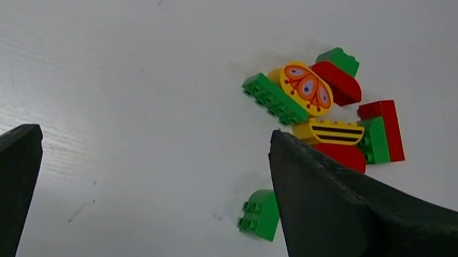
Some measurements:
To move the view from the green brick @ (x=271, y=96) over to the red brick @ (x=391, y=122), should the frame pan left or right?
right
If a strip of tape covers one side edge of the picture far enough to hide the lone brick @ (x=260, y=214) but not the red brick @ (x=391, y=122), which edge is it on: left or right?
left
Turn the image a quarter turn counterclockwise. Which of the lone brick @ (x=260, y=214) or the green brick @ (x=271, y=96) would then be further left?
the green brick
